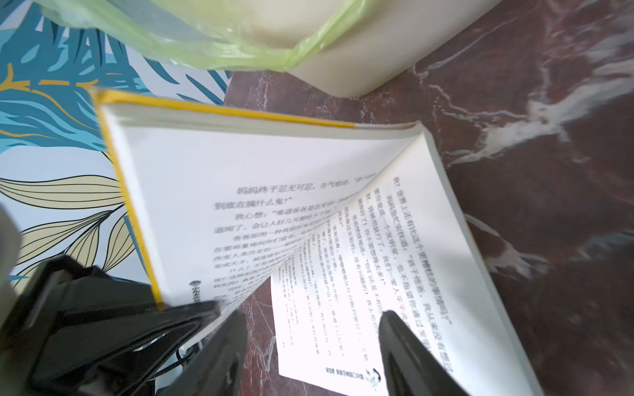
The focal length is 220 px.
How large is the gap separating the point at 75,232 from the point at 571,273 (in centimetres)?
72.1

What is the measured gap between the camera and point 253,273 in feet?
0.477

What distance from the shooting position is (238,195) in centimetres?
9.4

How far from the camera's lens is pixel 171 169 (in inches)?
2.95

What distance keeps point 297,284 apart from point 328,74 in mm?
184

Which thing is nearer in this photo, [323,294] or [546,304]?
[546,304]

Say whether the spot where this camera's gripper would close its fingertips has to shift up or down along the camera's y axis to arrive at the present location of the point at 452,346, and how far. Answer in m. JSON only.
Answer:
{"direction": "down", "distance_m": 0.028}

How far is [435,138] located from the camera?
0.520 feet

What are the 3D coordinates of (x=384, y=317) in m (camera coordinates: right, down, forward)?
(0.030, 0.046, 0.090)

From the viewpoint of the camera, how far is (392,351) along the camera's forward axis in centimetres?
8.2

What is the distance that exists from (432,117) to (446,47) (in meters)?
0.048

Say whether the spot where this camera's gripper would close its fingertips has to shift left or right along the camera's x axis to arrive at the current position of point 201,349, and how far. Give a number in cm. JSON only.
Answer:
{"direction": "left", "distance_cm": 3.6}

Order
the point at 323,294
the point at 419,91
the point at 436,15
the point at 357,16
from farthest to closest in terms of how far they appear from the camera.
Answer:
1. the point at 323,294
2. the point at 419,91
3. the point at 436,15
4. the point at 357,16

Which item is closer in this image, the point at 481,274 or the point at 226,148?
the point at 226,148

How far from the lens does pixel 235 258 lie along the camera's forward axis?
125 millimetres

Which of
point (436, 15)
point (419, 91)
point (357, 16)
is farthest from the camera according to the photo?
point (419, 91)

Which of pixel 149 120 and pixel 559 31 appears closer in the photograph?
pixel 149 120

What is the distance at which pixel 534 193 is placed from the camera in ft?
0.383

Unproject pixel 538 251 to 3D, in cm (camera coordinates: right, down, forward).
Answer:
(11.6, 2.7, 11.3)

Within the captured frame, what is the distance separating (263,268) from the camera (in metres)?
0.149

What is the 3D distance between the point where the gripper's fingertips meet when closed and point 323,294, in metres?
0.106

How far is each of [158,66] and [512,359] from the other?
671 millimetres

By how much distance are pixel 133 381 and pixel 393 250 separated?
18.3 cm

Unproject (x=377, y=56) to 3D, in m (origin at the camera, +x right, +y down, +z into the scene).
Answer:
(0.048, -0.093, 0.161)

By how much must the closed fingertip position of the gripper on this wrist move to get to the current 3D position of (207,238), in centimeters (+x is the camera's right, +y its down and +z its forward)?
(-4.9, -3.2, 0.9)

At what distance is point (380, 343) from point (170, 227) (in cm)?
9.9

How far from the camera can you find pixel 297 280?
0.739ft
